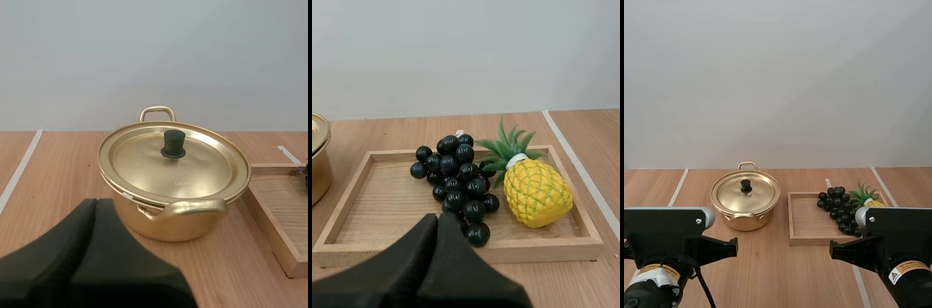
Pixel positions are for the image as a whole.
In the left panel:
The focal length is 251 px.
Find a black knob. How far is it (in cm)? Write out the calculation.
Location: (174, 143)
Edge pixels: (173, 129), (173, 158)
Span in the image = 158 − 129 = 29 px
True span ≈ 3.2 cm
Depth = focal length × true span ÷ span in the image = 251 × 3.2 ÷ 29 = 27.7 cm
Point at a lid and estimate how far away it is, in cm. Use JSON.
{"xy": [136, 160], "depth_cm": 28.0}
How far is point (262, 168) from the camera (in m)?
0.36
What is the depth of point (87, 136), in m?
0.47
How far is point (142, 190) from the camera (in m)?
0.24
